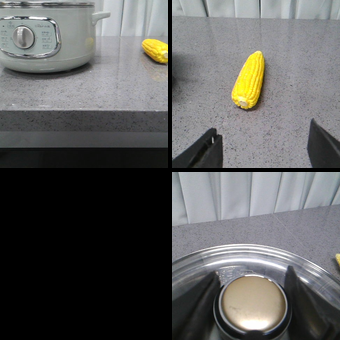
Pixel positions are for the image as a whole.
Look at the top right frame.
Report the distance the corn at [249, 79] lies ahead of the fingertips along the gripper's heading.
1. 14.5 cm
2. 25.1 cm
2. 25.1 cm
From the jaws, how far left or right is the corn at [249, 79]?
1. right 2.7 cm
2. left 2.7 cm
2. left 2.7 cm
